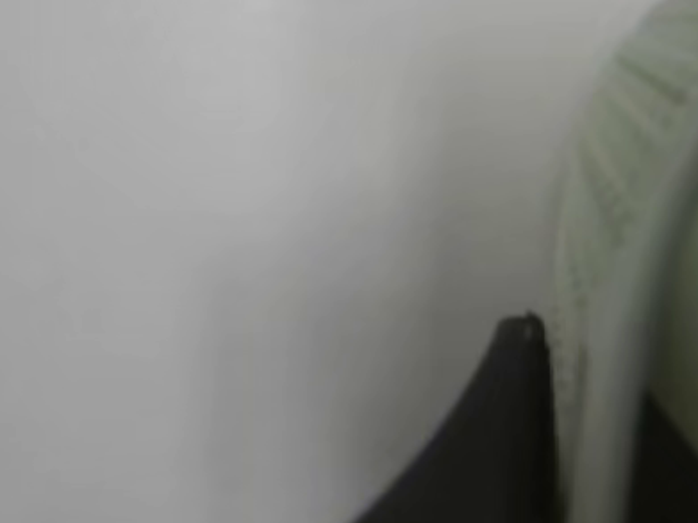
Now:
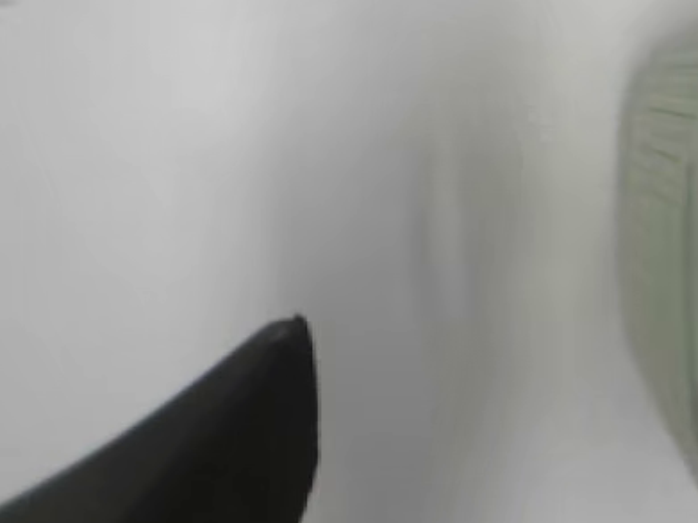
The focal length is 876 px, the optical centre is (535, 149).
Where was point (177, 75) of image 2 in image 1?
out of view
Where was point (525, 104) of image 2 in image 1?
out of view
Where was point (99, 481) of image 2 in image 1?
on the gripper
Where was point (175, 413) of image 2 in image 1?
on the gripper
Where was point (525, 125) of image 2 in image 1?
out of view
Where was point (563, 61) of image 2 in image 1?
out of view
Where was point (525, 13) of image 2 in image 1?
out of view
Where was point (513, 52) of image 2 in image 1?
out of view
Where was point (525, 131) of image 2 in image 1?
out of view
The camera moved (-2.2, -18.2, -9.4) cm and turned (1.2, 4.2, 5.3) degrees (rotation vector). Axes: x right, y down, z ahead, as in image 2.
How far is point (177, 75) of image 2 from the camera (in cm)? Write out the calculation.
Same point in image 1: out of view, so can't triangulate
Depth by eye ~ 26.5 cm
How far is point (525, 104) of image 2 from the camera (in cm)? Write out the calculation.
Same point in image 1: out of view, so can't triangulate
Depth by eye ~ 29.4 cm
